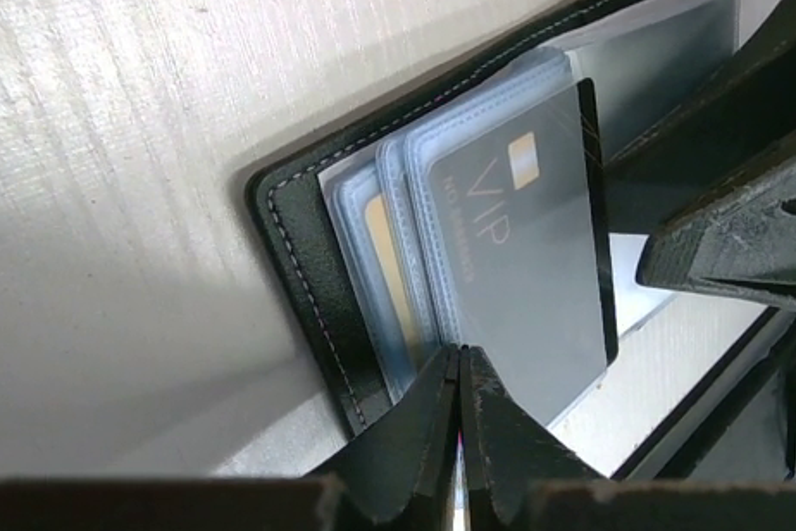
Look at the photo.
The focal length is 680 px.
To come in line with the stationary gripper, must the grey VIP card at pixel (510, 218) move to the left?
yes
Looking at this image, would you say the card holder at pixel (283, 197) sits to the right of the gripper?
no
